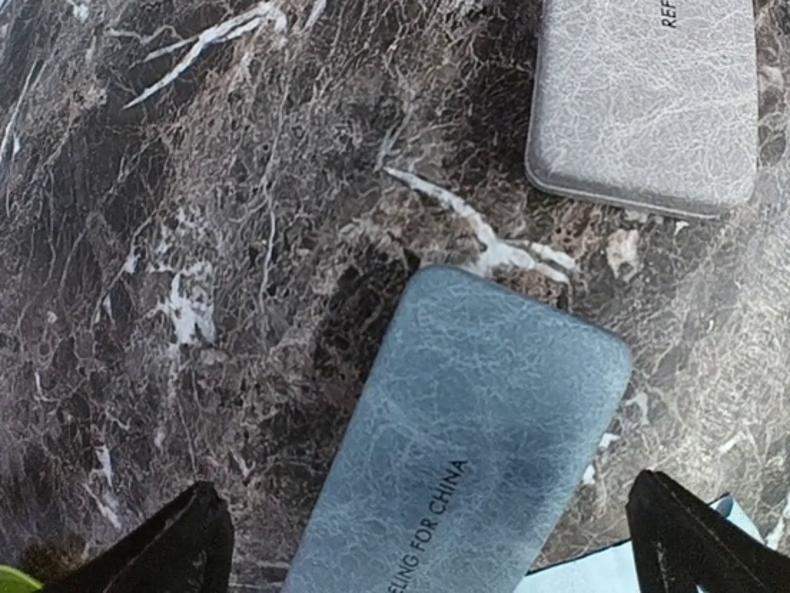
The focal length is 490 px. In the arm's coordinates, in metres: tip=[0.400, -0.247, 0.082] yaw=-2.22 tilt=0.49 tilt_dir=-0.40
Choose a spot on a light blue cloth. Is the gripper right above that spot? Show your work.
Light blue cloth: at (606, 570)
Going straight down, the gripper lands at: (447, 459)
Gap right in the picture: about 0.057 m
Gap up in the picture: about -0.061 m
Picture right, in the arm's axes = (cos(yaw), sin(yaw)) = (cos(-2.22), sin(-2.22)) = (-0.605, -0.797)
Picture up, in the arm's axes = (-sin(yaw), cos(yaw)) = (0.797, -0.605)
Move = gap right * picture right + gap up * picture up = 0.057 * (-0.605, -0.797) + (-0.061) * (0.797, -0.605) = (-0.083, -0.009) m
New position = tip + move = (0.400, -0.247) + (-0.083, -0.009) = (0.317, -0.256) m
Length of the move = sqrt((-0.083)^2 + (-0.009)^2) = 0.083 m
Lined up (within 0.02 m)? 0.083 >= 0.02, so no
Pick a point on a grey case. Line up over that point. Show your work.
Grey case: at (494, 391)
Going straight down, the gripper lands at: (447, 459)
Gap right in the picture: about 0.013 m
Gap up in the picture: about 0.020 m
Picture right, in the arm's axes = (cos(yaw), sin(yaw)) = (cos(-2.22), sin(-2.22)) = (-0.605, -0.797)
Picture up, in the arm's axes = (-sin(yaw), cos(yaw)) = (0.797, -0.605)
Move = gap right * picture right + gap up * picture up = 0.013 * (-0.605, -0.797) + 0.020 * (0.797, -0.605) = (0.008, -0.022) m
New position = tip + move = (0.400, -0.247) + (0.008, -0.022) = (0.408, -0.269) m
Length of the move = sqrt(0.008^2 + (-0.022)^2) = 0.023 m
Lined up already (within 0.02 m)? 0.023 >= 0.02, so no
